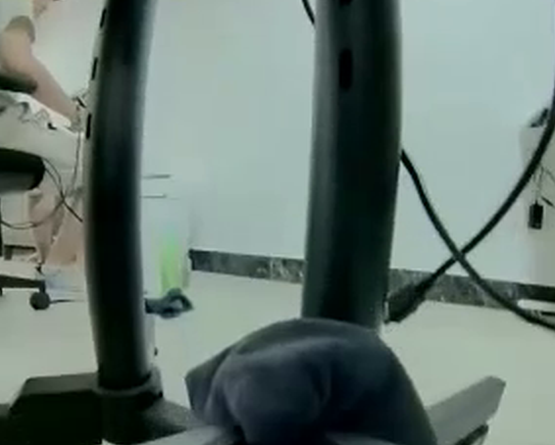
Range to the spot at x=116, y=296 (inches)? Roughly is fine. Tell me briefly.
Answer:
The spot at x=116, y=296 is at a depth of 8 in.
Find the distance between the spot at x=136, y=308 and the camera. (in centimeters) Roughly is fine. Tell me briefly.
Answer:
The distance from the camera to the spot at x=136, y=308 is 22 cm.
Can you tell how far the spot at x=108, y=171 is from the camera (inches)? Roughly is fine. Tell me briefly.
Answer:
Seen from the camera, the spot at x=108, y=171 lies at a depth of 8 in.
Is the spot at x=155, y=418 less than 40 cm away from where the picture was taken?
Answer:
Yes.
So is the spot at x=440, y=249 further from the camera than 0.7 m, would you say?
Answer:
Yes.
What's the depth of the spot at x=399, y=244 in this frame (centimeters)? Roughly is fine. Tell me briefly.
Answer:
The estimated depth of the spot at x=399, y=244 from the camera is 110 cm.
